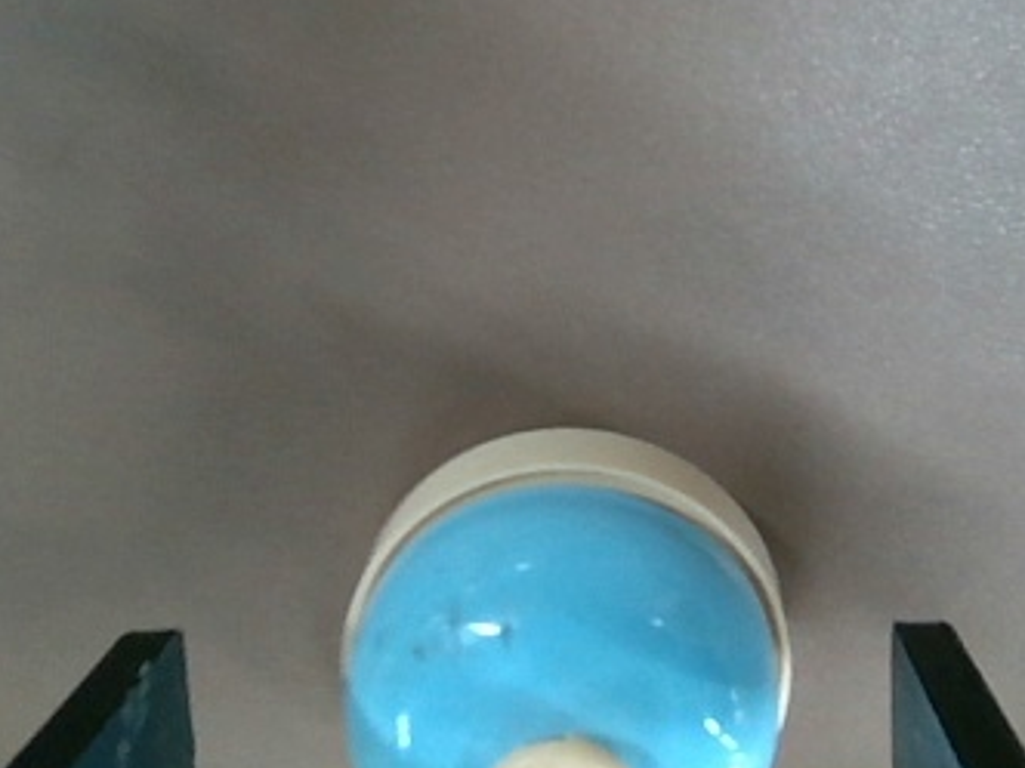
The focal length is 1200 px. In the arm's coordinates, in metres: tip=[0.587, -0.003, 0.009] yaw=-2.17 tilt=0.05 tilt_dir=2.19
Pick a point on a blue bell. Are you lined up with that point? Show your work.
Blue bell: pixel (569, 673)
Going straight down, the gripper lands at: (540, 648)
Offset right in the image ~ 0.005 m
Offset up in the image ~ 0.009 m, after correcting for the viewing angle (in raw pixels, the point is below the landing spot)
Image right, in the arm's axes = (cos(yaw), sin(yaw)) = (cos(-2.17), sin(-2.17)) = (-0.564, -0.826)
Image up, in the arm's axes = (-sin(yaw), cos(yaw)) = (0.826, -0.564)
Move = offset right * image right + offset up * image up = 0.005 * (-0.564, -0.826) + 0.009 * (0.826, -0.564) = (0.005, -0.009) m
Target = tip + move = (0.587, -0.003) + (0.005, -0.009) = (0.592, -0.012) m
Length of the move = sqrt(0.005**2 + (-0.009)**2) = 0.010 m
Lined up (within 0.02 m)? 0.010 < 0.02, so yes
